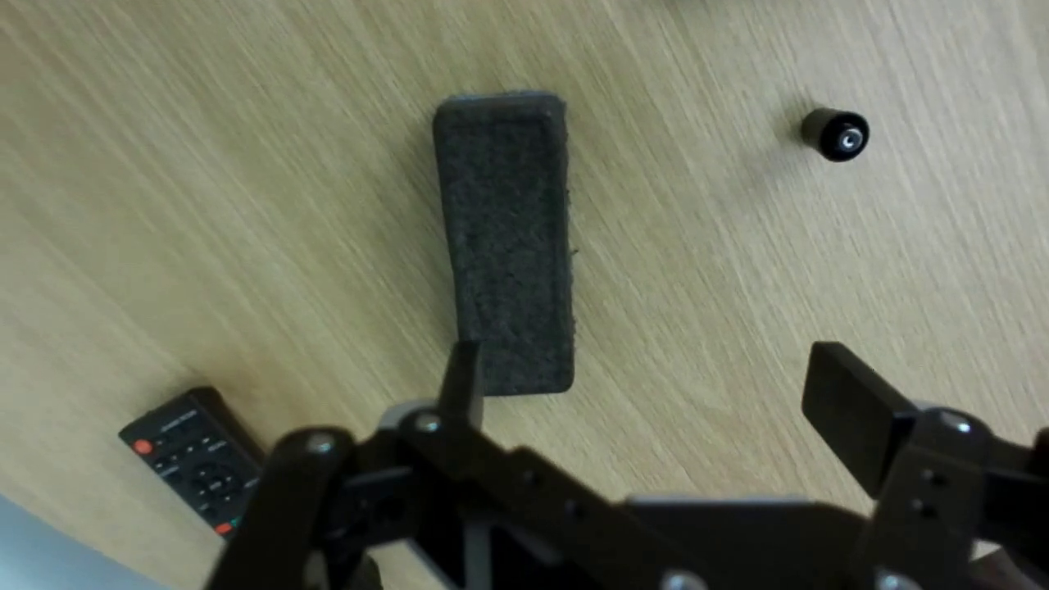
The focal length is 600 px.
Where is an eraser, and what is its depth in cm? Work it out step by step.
Location: (507, 238)
Opposite edges: (497, 93), (515, 395)
Span in pixels = √((515 − 497)² + (395 − 93)²) = 303 px
Physical span ≈ 12.8 cm
Depth = focal length × physical span ÷ span in pixels = 600 × 12.8 ÷ 303 = 25.3 cm
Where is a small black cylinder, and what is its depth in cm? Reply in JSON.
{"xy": [835, 136], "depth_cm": 21.8}
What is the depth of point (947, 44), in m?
0.227
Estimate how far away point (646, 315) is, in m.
0.283
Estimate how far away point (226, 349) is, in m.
0.302
